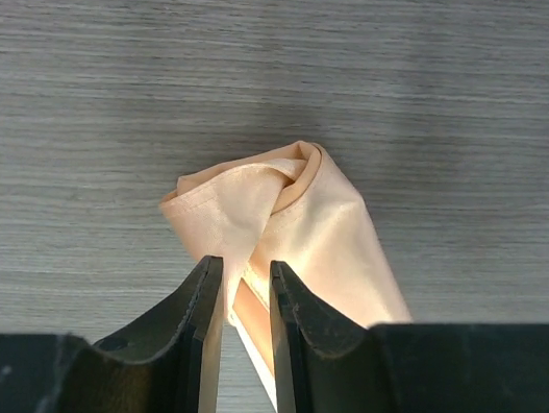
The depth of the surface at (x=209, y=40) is 7 inches.
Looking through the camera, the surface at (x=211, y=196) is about 6 inches away.
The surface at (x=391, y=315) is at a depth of 8 inches.
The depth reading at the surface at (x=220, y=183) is 6 inches.
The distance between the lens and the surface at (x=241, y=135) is 8 inches.
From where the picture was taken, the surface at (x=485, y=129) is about 8 inches away.
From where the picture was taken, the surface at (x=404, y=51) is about 7 inches away.
